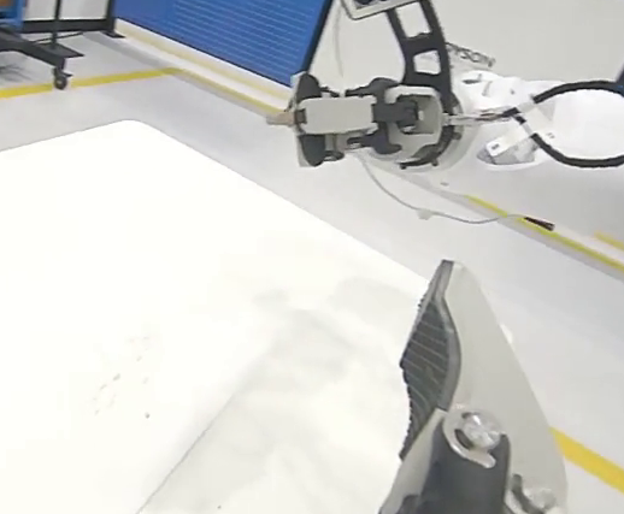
<question>What's the distance from my viewpoint to the surface at (196, 220)? A rough figure will do. Tell me briefly.</question>
<answer>It's 2 feet away.</answer>
<question>the depth at the surface at (425, 226)? A rough figure will do. Tell me briefly.</question>
<answer>That's 9 feet.</answer>
<question>Tell me the distance between the surface at (54, 105) and the surface at (372, 271). A rough figure will do. Tell me briefly.</question>
<answer>Close to 7 feet.</answer>
<question>between the surface at (60, 35) and the surface at (372, 271) which is further from camera
Tell me briefly.</question>
<answer>I'd go with the surface at (60, 35).</answer>
<question>Who's closer to the camera, the surface at (54, 105) or the surface at (163, 18)? Tell me briefly.</question>
<answer>It's the surface at (54, 105).</answer>
<question>From where this photo was taken, how far away is the surface at (177, 72)? A rough figure will do. Tell me briefly.</question>
<answer>Its depth is about 12 feet.</answer>
